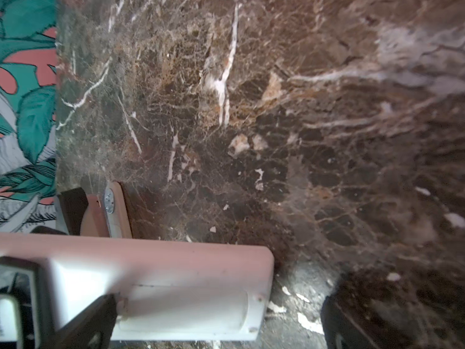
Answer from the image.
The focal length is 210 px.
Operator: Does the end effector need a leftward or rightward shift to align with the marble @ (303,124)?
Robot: Right, as far as I can tell.
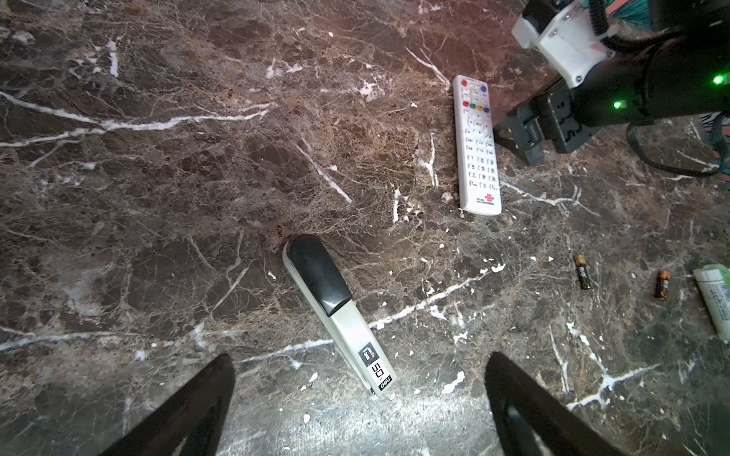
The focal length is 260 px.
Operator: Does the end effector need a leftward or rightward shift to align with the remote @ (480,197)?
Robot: Right, as far as I can tell.
